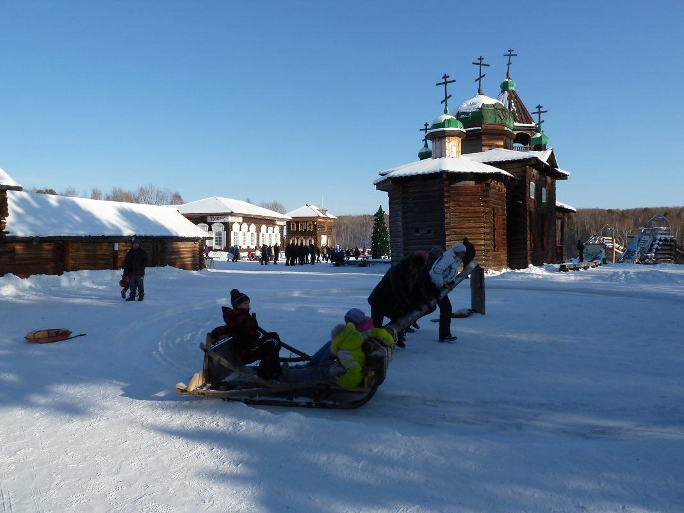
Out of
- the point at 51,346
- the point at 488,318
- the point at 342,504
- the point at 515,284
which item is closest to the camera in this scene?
the point at 342,504

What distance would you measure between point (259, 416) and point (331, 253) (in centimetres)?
3198

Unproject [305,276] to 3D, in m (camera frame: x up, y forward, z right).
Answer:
(-0.97, 23.25, -1.77)

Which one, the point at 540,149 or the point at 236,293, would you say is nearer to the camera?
the point at 236,293

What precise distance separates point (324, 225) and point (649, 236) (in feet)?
122

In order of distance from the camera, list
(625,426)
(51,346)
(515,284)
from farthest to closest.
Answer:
(515,284) > (51,346) > (625,426)

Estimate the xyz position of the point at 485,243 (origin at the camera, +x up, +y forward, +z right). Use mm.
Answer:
(599, 22172, 6724)

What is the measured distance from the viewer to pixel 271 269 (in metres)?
28.4

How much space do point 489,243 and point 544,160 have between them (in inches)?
257

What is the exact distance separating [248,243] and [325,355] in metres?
46.6

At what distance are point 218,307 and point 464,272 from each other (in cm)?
684

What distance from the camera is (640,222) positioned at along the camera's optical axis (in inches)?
2977

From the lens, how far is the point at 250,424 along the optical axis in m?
4.39

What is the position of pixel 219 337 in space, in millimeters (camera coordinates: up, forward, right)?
(-878, 5156, -1334)

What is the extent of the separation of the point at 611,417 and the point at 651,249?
32.0 meters

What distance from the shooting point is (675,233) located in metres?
70.1

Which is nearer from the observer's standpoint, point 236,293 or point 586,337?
point 236,293

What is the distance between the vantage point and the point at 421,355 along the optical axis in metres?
7.26

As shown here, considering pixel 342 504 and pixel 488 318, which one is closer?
pixel 342 504

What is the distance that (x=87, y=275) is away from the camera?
60.8 ft

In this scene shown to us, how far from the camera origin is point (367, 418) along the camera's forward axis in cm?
468

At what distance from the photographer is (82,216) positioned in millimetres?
20734

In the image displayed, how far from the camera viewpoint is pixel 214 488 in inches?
128
